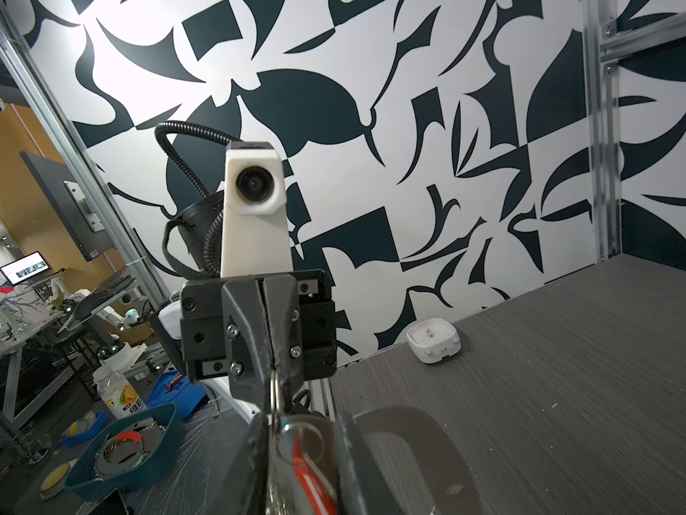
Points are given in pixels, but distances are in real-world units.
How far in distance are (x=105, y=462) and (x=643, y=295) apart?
45.76 inches

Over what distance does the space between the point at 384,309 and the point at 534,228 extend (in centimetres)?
39.5

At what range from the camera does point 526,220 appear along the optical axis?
29.51 inches

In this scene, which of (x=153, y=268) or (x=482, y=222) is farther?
(x=482, y=222)

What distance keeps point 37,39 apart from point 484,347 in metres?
1.00

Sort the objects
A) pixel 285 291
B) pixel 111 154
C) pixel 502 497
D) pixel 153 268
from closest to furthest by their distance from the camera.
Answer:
pixel 285 291 → pixel 502 497 → pixel 111 154 → pixel 153 268

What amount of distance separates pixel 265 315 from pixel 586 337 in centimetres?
64.2

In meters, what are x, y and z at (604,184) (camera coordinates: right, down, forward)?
(0.567, -0.150, 0.731)

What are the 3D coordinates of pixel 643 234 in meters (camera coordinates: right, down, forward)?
(0.635, -0.046, 0.722)

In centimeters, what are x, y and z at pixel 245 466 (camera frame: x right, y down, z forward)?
(-2.4, 4.7, 6.6)

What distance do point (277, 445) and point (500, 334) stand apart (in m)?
0.65

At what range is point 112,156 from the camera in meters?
0.53

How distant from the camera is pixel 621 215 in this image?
750 millimetres

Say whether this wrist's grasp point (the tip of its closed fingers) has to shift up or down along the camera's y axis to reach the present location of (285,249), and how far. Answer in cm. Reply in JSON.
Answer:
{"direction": "up", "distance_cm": 5.6}

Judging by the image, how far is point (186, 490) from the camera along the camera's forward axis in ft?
1.69

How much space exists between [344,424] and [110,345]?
132.1 centimetres

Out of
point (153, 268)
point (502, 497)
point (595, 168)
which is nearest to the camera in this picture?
point (502, 497)

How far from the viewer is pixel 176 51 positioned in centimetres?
50.3

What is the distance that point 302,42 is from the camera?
543mm

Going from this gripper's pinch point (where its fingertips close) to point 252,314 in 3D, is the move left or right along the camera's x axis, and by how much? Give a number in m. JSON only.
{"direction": "left", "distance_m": 0.031}

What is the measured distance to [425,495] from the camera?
16.48 inches

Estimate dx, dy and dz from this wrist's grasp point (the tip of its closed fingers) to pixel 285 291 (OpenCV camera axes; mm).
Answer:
(-19, -34, 66)

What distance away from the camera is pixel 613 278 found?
0.69m

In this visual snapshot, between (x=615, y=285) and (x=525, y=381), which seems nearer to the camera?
(x=525, y=381)

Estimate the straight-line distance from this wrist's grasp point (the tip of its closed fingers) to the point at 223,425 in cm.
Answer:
67.9

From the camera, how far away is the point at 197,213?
22.7cm

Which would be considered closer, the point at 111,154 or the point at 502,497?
the point at 502,497
